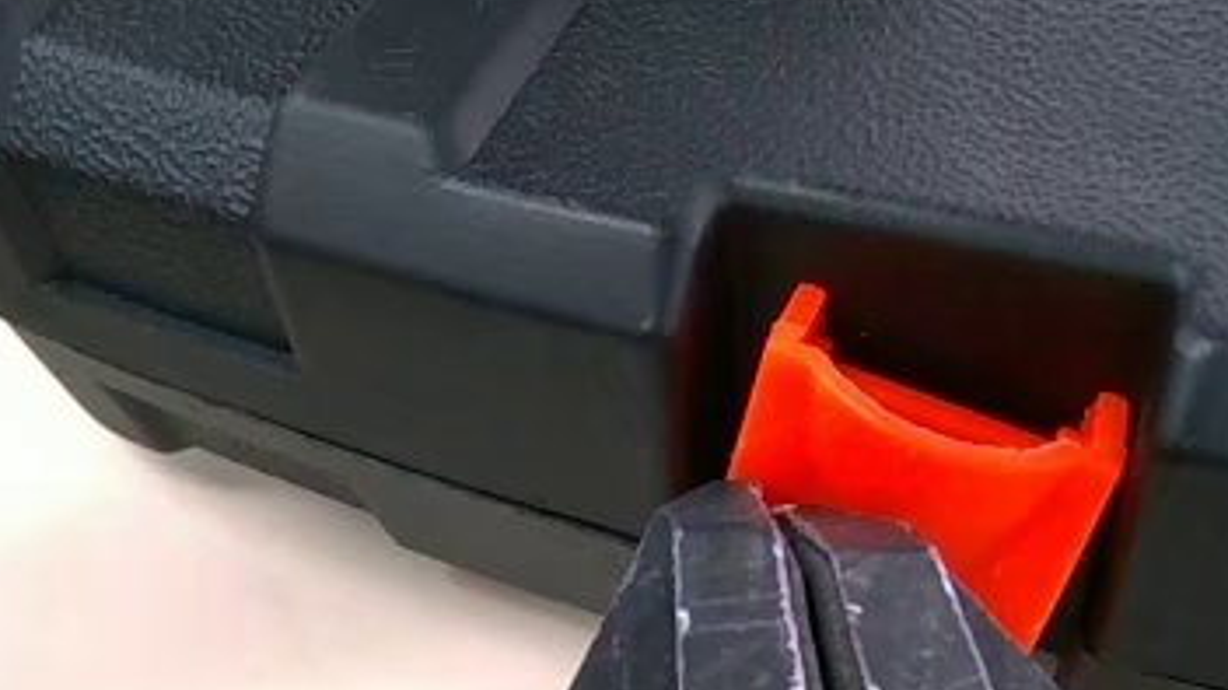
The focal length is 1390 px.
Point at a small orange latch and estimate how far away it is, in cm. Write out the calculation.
Location: (925, 453)
Endpoints: (754, 382), (1096, 534)
Size in pixels = sqrt((1096 - 754)^2 + (534 - 382)^2) = 374 px
True size: about 2.7 cm
Distance = focal length * true size / size in pixels = 1390 * 2.7 / 374 = 10.0 cm
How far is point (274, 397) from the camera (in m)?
0.13
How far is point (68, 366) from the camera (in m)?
0.15
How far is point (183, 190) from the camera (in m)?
0.12
